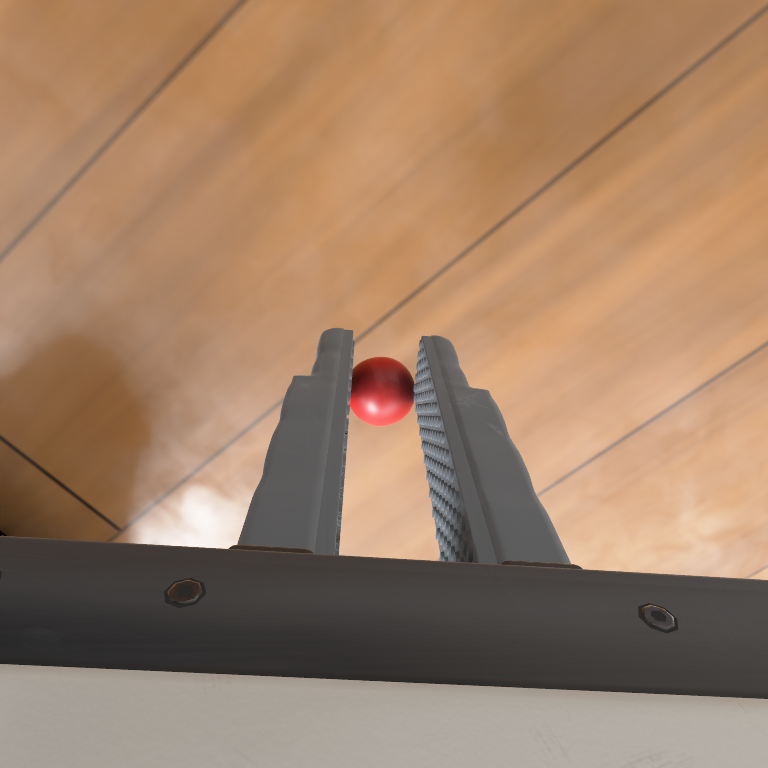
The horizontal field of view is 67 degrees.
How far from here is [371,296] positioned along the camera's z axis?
28.6 centimetres

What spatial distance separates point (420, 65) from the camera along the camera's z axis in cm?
24.6

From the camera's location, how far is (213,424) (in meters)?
0.31

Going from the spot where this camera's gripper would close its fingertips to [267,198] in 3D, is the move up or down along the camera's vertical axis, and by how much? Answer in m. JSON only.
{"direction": "up", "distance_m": 0.078}

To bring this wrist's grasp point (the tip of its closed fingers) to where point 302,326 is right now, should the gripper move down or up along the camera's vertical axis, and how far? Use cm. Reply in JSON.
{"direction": "up", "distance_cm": 2.2}

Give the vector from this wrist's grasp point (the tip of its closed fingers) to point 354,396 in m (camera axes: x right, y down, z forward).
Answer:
(-0.011, 0.012, -0.001)

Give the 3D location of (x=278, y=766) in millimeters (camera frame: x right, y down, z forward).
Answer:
(-9, 34, 51)

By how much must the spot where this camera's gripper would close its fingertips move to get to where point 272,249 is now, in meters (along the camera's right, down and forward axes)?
(-0.053, -0.057, 0.067)

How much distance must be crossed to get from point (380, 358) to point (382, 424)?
24mm

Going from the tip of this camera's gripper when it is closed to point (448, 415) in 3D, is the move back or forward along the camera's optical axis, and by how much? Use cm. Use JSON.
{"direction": "back", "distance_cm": 6.2}

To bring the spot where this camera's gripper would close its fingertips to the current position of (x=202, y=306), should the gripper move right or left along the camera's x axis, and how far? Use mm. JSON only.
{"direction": "left", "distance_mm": 90}

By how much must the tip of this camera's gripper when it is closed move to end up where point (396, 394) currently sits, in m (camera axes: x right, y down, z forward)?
(0.004, 0.011, -0.005)

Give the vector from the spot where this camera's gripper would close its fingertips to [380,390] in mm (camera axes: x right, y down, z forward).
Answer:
(-1, 10, -6)

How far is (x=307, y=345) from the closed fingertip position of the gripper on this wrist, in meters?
0.10

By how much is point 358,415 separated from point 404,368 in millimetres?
24

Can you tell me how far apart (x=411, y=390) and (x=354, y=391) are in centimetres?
2.0

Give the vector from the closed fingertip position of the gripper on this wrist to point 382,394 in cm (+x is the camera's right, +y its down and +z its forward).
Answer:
(-0.1, 1.1, -0.6)

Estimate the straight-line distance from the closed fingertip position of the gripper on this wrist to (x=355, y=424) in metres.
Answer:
0.11

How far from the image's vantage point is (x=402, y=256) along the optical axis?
0.28 m

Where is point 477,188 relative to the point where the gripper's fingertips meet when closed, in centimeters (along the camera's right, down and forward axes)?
(4.3, -8.3, 5.9)
